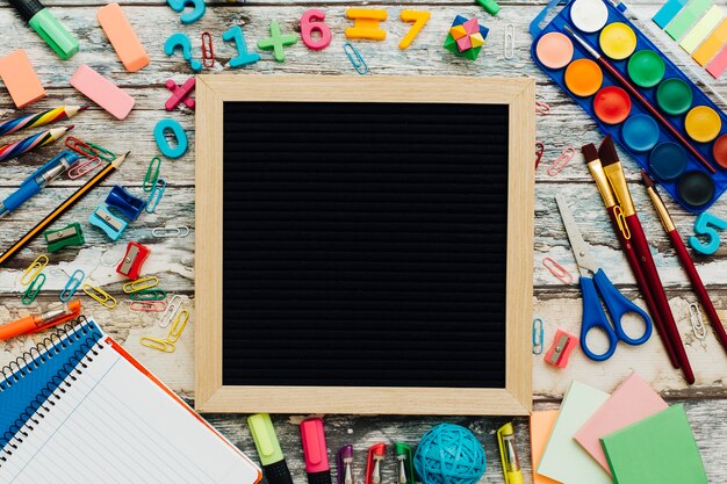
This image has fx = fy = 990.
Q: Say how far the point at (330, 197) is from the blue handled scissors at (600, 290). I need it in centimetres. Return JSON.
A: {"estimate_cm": 24.0}
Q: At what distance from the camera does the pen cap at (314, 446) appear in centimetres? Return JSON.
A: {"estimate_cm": 81.7}
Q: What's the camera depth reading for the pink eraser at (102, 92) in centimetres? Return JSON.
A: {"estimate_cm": 83.2}
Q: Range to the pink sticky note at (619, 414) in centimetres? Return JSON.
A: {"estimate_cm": 82.3}
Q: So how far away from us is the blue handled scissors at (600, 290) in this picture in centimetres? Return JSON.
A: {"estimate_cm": 83.2}
